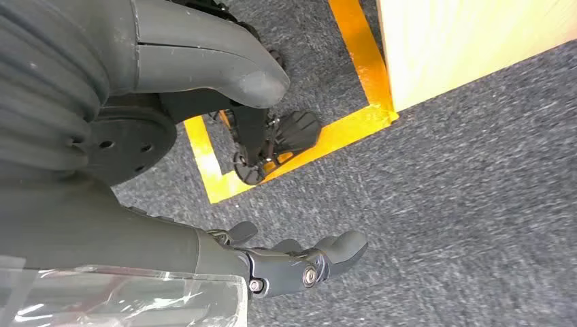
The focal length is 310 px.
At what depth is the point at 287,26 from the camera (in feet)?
1.791
